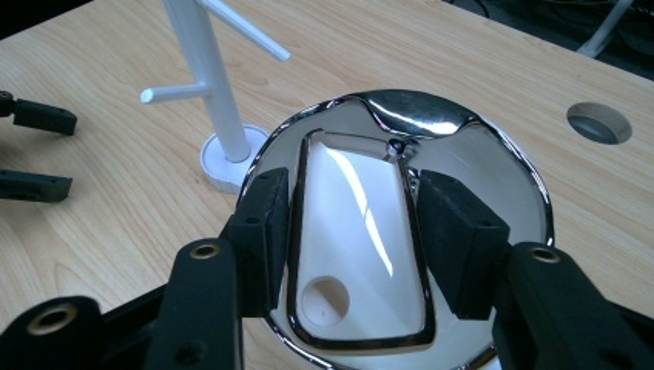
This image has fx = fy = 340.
Operator: Tell which is farther away: pixel x=653, y=265 or pixel x=372, y=332.
Robot: pixel x=653, y=265
Operator: camera to pixel x=175, y=139 distance pls
[metres]
Robot: 0.291
Operator: Which of the white stand at x=205, y=76 and pixel x=300, y=142 is at the greater distance from the camera?
Robot: white stand at x=205, y=76
Operator: Out of pixel x=102, y=74 and pixel x=43, y=270, which one is the farther away?
Robot: pixel x=102, y=74
